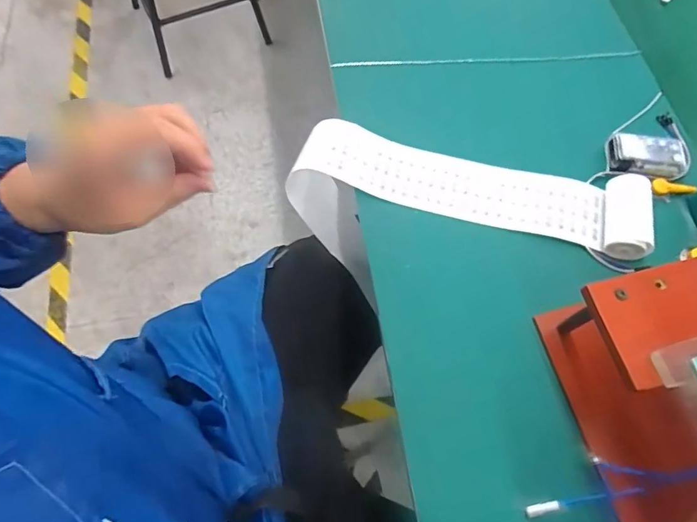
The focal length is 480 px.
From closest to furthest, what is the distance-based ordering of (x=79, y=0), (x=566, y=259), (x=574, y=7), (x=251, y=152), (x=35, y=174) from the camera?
1. (x=35, y=174)
2. (x=566, y=259)
3. (x=574, y=7)
4. (x=251, y=152)
5. (x=79, y=0)

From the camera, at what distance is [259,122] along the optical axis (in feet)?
4.585

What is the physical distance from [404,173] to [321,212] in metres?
0.107

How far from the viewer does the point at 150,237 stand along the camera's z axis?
1209 mm

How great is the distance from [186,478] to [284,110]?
4.014 ft

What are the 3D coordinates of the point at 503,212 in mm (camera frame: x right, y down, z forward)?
(145, -45, 441)

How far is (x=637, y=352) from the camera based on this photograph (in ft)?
0.979

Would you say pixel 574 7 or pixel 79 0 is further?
pixel 79 0

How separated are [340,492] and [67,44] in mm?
1522

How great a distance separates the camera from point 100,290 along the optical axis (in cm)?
115.0

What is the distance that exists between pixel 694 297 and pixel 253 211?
1.101 meters

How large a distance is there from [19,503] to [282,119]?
1316 mm

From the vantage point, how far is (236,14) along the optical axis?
140.3cm

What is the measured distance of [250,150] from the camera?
1.360 m

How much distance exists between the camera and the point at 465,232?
44.0 centimetres

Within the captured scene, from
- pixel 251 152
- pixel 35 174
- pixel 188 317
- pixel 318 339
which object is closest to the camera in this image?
pixel 35 174

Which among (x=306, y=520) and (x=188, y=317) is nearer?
(x=306, y=520)

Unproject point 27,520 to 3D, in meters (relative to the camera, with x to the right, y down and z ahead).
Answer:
(-0.120, 0.097, 0.187)

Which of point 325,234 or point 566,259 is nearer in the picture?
point 566,259

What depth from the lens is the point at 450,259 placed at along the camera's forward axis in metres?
0.450

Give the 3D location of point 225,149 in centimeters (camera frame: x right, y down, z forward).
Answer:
(-35.2, -32.2, 136.3)

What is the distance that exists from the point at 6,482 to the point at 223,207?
45.13 inches

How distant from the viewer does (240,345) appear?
0.477m
